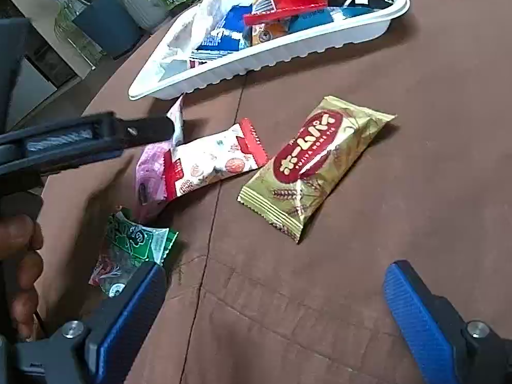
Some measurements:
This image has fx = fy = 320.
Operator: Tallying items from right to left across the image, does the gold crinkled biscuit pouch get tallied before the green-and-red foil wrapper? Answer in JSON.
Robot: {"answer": "yes"}
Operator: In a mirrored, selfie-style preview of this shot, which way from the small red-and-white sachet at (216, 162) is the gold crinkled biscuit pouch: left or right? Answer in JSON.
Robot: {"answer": "left"}
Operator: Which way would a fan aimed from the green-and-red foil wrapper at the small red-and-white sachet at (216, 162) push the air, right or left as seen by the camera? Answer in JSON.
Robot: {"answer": "right"}
